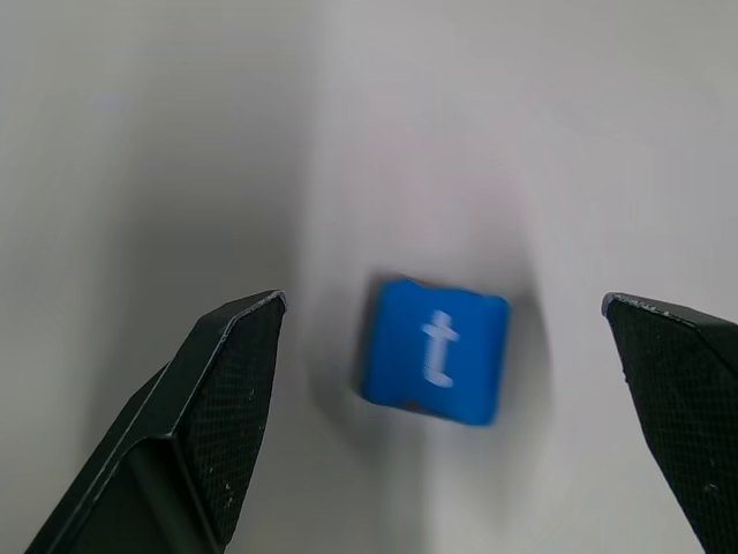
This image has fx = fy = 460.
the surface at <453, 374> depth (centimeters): 11
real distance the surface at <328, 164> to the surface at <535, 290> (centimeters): 7
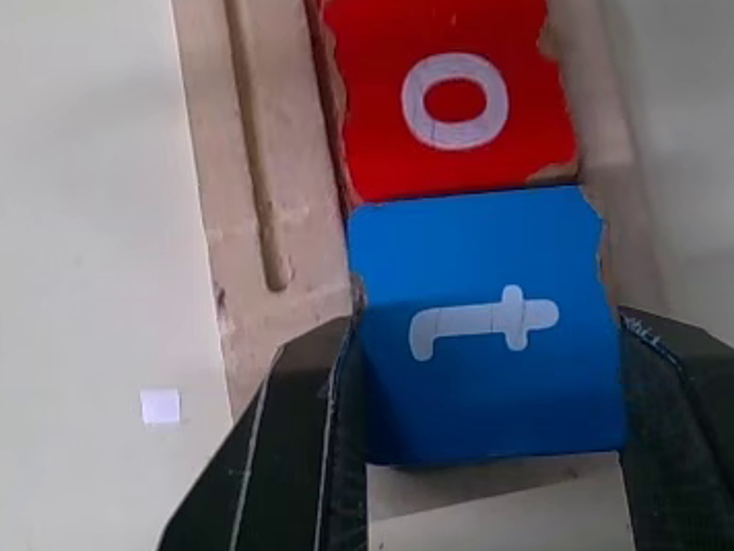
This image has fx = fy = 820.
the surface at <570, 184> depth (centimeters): 11
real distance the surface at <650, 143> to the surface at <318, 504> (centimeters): 9
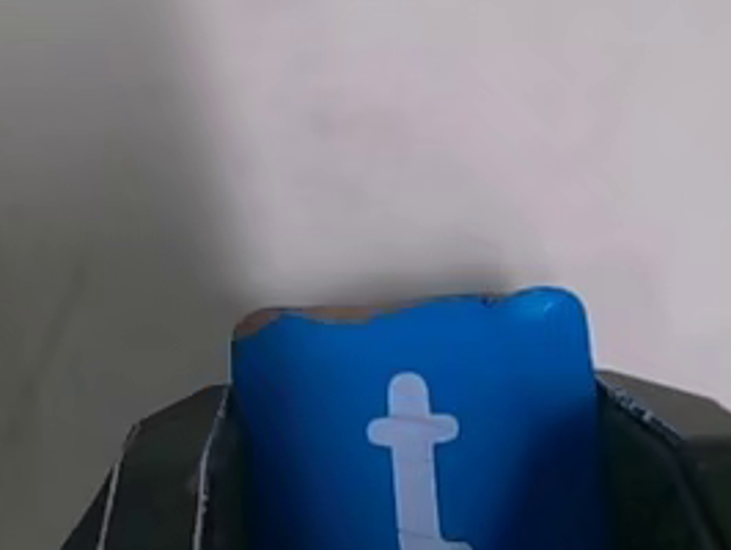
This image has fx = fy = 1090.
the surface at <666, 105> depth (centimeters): 12
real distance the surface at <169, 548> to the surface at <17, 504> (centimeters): 4
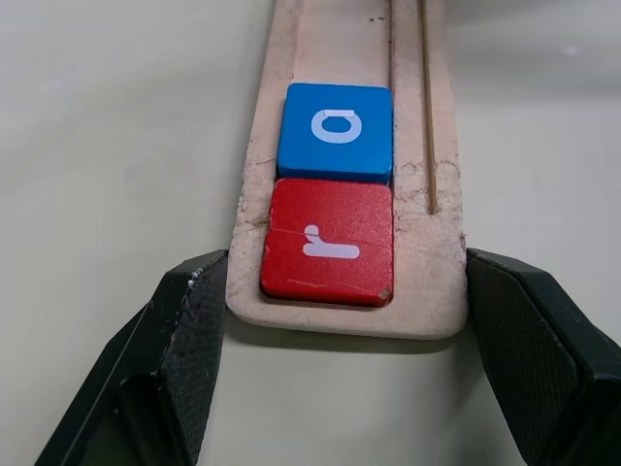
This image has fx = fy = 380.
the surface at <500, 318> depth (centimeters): 8
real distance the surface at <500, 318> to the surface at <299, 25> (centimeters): 12
